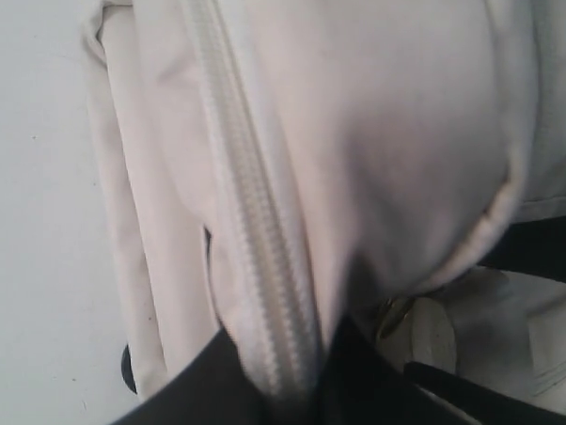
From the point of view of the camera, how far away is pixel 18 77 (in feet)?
0.728

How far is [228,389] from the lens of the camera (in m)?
0.071

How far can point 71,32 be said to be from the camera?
0.227 meters

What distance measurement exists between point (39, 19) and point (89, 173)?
8.0 centimetres

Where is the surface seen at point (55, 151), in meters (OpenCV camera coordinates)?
(-0.110, -0.030, 0.225)

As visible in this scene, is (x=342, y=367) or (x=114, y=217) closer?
(x=342, y=367)

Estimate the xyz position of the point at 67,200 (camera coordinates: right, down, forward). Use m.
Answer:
(-0.104, -0.006, 0.225)

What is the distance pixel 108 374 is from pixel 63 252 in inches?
2.45

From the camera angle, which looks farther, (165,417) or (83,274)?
(83,274)

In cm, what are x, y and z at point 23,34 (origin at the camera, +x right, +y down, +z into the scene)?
(-12.7, -8.7, 22.3)

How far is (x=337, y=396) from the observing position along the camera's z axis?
70 millimetres

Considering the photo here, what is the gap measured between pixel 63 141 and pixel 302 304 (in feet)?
0.625

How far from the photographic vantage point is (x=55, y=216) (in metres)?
0.224

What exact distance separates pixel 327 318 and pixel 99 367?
7.09 inches

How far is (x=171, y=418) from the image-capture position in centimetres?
6.3

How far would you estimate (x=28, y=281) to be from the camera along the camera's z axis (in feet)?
0.717

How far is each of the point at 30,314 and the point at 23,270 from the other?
0.81 inches

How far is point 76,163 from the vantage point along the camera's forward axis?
22.8cm

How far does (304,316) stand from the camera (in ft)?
0.263

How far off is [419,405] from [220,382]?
0.097 feet

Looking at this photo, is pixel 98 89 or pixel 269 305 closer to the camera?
pixel 269 305
